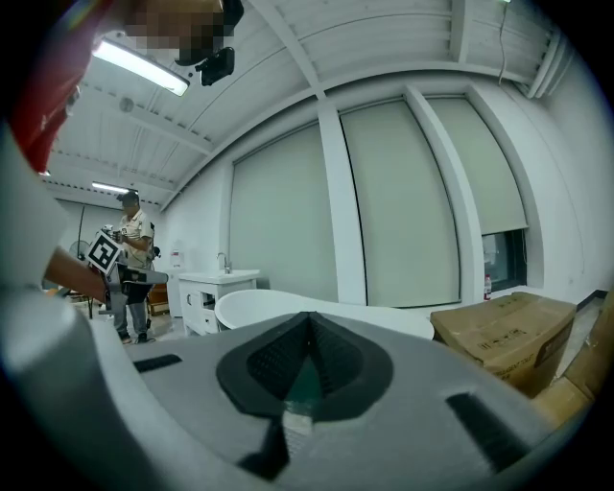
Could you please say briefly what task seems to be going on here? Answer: People handling hand-held grippers
Let me know how far beyond the tub located at (287,308) the surface at (286,196) sits along the viewing direction. Answer: around 0.47 metres
The surface at (338,186) — depth? Answer: around 1.18 metres
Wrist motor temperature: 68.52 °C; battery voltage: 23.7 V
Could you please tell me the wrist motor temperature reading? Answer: 68.52 °C
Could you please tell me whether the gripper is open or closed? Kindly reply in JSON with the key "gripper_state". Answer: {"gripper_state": "closed"}
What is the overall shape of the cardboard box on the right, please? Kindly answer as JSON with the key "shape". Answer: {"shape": "rectangular"}
